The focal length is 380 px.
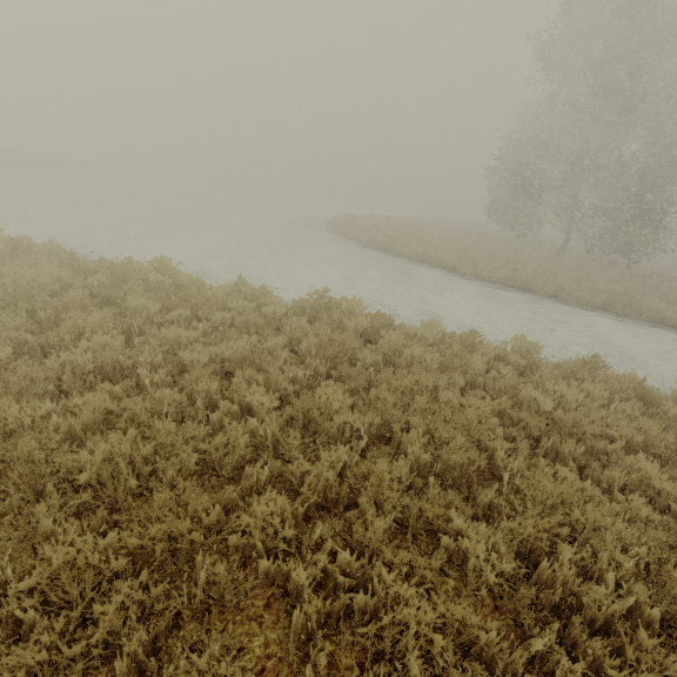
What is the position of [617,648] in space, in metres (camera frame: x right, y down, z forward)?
(2.20, 2.44, 2.91)

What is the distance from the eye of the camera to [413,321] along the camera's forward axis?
1012 centimetres

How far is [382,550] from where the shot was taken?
3119mm

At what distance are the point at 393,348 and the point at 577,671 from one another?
4.95 m

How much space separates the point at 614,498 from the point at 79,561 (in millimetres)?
5375

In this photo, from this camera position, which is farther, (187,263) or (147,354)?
(187,263)

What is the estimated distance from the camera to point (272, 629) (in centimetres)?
277

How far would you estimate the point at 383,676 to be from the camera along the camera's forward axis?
2469mm

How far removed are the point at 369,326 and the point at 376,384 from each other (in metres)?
1.86

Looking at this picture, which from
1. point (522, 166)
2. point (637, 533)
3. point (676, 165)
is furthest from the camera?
point (522, 166)

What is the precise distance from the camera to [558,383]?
21.8ft

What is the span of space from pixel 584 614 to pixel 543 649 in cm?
51

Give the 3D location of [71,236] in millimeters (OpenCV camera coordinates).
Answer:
(-9739, -3694, 13762)

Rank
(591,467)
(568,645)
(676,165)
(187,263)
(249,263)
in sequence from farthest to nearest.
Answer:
(676,165), (249,263), (187,263), (591,467), (568,645)

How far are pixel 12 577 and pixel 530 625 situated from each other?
3907 millimetres

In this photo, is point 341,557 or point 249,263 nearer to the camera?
point 341,557

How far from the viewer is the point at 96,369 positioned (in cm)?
531

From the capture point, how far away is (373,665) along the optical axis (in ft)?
8.68

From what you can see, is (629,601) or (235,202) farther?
(235,202)

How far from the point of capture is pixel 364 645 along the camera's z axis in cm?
261

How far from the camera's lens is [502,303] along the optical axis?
1338 centimetres
